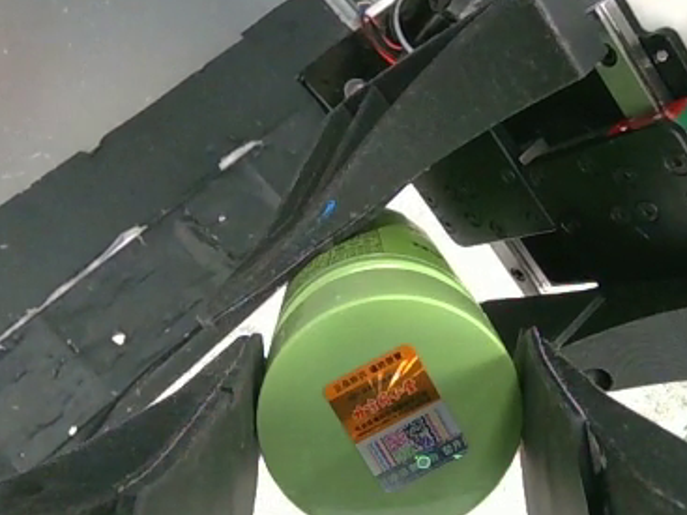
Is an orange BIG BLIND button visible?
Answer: no
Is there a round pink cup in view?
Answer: no
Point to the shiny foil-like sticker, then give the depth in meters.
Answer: (397, 412), 0.13 m
